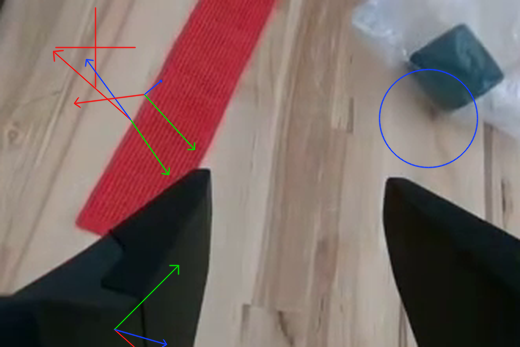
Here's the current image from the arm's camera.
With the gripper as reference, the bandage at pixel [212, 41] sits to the left.
